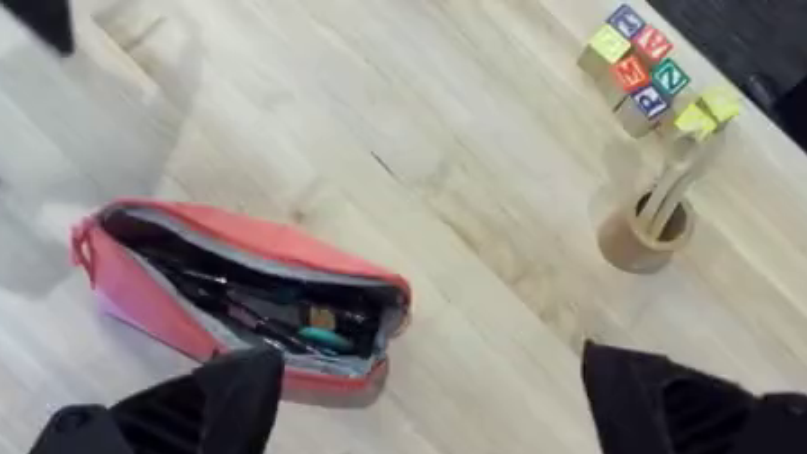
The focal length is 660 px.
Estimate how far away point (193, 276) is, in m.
0.46
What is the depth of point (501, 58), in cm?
59.9
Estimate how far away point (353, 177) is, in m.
0.55
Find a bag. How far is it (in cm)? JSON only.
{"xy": [233, 298], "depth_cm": 47.9}
